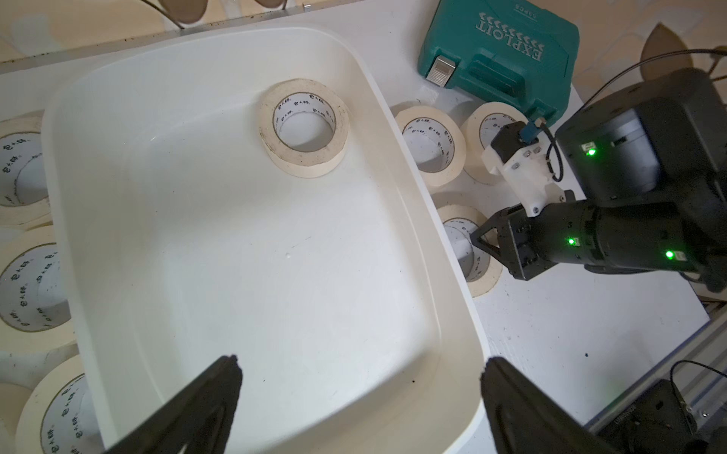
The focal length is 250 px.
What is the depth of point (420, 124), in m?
0.38
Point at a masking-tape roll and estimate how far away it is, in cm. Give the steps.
Location: (294, 97)
Edge pixels: (304, 79), (304, 177)
Size in pixels = 177 - 79 = 98 px
Physical size ~ 12.4 cm
Depth = focal length * physical size / size in pixels = 250 * 12.4 / 98 = 31.6 cm
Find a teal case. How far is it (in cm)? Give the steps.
Location: (511, 44)
Edge pixels: (431, 23), (572, 76)
Size in pixels = sqrt((572 - 431)**2 + (76 - 23)**2) = 151 px
Physical size ~ 23.6 cm
Depth = focal length * physical size / size in pixels = 250 * 23.6 / 151 = 39.1 cm
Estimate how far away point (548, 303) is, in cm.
37.3
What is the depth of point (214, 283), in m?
0.30
